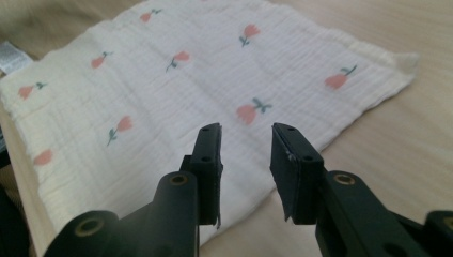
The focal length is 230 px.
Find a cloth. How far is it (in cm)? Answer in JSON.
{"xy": [192, 63], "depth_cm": 21.3}
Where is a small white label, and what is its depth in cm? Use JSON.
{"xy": [14, 59], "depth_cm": 27.3}
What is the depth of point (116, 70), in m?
0.227
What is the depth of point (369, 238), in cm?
4.8
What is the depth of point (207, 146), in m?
0.080
